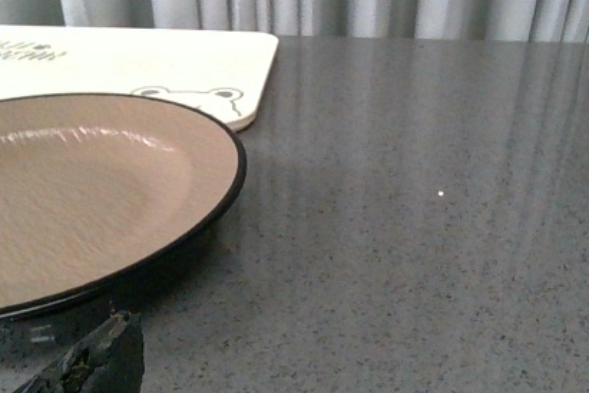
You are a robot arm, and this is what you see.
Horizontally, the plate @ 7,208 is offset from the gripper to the left.
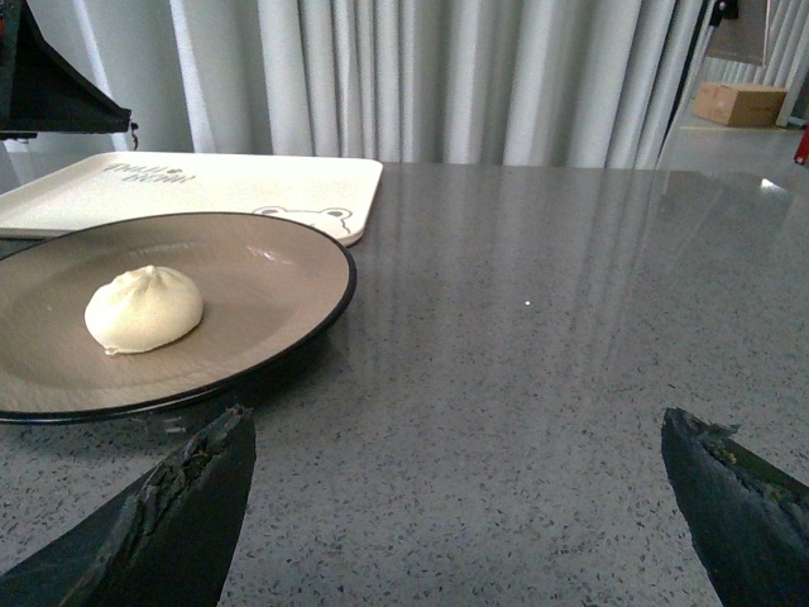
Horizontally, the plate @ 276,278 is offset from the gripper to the left.
